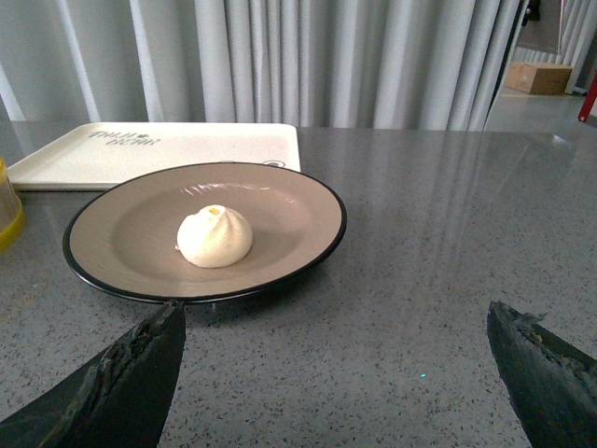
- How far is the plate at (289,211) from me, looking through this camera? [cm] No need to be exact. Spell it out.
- Thirty-five centimetres.
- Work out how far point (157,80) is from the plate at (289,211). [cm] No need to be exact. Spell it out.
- Forty-eight centimetres.
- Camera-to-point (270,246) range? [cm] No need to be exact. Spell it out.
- Thirty-one centimetres.
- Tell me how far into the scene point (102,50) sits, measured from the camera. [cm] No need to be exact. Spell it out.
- Sixty-seven centimetres.
